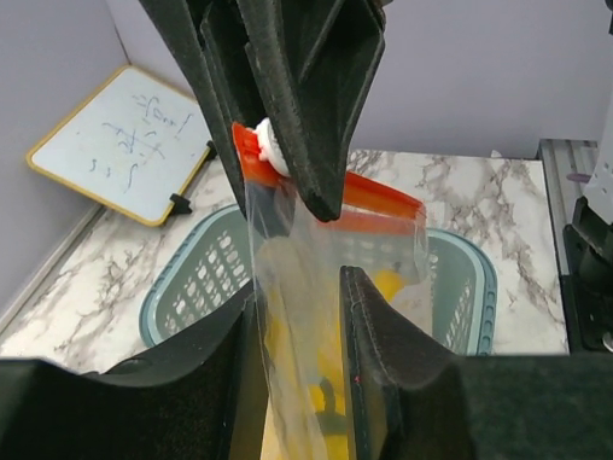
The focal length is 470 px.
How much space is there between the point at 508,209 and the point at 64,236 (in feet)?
2.280

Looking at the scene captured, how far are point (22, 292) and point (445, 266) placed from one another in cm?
59.7

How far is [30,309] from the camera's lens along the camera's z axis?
677mm

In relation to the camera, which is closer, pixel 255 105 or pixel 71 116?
pixel 255 105

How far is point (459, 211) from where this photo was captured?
0.705 meters

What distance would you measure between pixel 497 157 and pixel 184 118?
571 millimetres

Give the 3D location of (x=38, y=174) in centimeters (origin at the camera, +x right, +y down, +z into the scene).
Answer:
(-39.9, -8.3, 71.9)

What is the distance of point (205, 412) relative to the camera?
67 mm

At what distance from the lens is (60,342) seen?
63.1 centimetres

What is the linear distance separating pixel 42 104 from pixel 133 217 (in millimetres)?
216

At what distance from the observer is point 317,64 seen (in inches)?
5.49

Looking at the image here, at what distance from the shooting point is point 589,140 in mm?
768

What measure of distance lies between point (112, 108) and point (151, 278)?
0.322 m

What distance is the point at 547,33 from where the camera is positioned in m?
0.663

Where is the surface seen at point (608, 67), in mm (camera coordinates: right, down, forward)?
(454, -244, 675)

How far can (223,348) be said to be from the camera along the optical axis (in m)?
0.087

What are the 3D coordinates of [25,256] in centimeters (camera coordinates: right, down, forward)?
(-41.4, 3.9, 71.7)

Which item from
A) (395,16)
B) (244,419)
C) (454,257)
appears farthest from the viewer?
(395,16)

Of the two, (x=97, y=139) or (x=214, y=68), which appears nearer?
(x=214, y=68)

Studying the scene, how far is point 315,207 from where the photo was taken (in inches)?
4.67

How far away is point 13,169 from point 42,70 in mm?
155

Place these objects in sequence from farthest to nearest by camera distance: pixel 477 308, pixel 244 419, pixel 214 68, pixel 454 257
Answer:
pixel 454 257 > pixel 477 308 > pixel 214 68 > pixel 244 419

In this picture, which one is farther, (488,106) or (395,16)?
(488,106)
